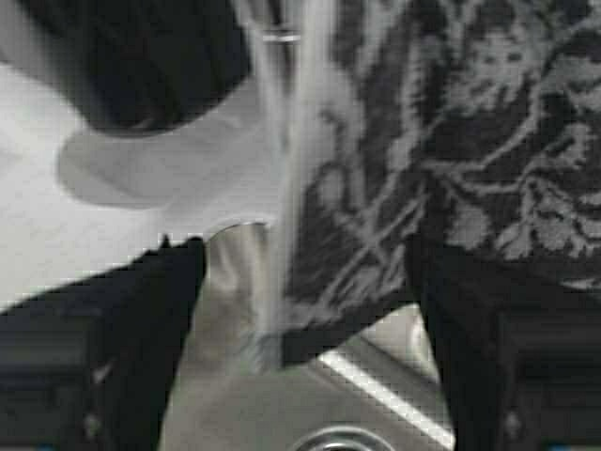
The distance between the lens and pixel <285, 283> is 18.3 centimeters.
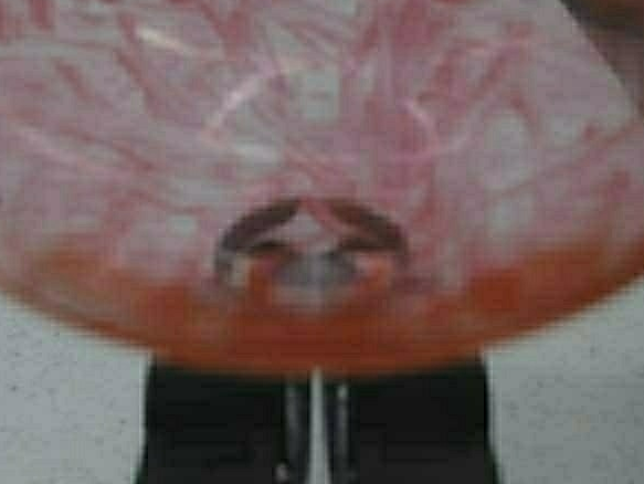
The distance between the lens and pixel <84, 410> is 19.2 centimeters.
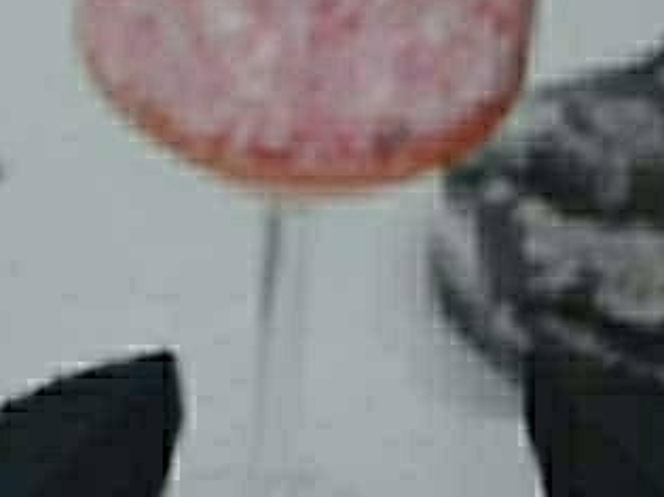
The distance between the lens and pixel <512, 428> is 35.4 centimeters.
